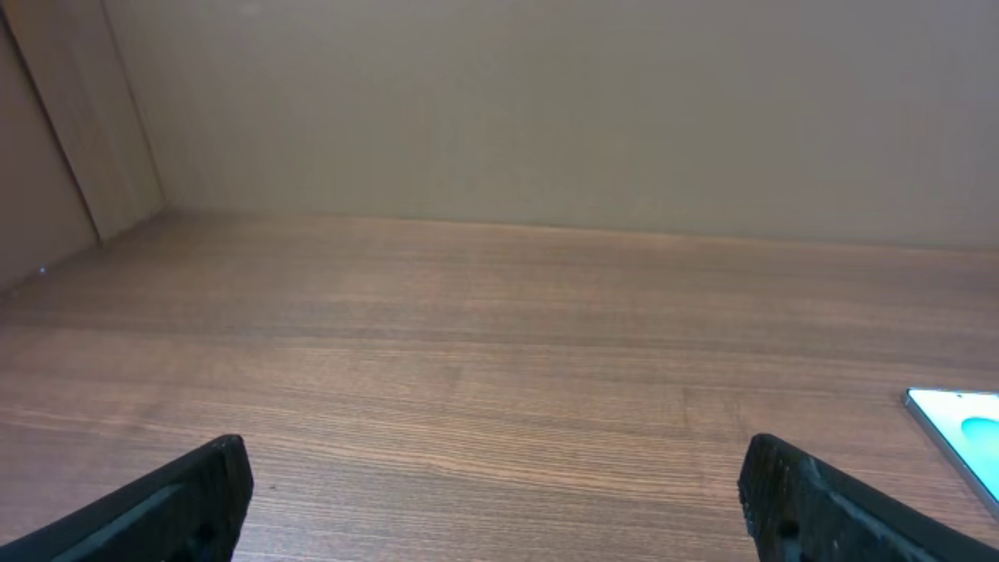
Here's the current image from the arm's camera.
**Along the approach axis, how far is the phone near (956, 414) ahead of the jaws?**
19.6 cm

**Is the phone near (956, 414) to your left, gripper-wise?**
no

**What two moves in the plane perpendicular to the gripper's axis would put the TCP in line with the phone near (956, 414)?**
right by 31.0 cm, then down by 15.8 cm

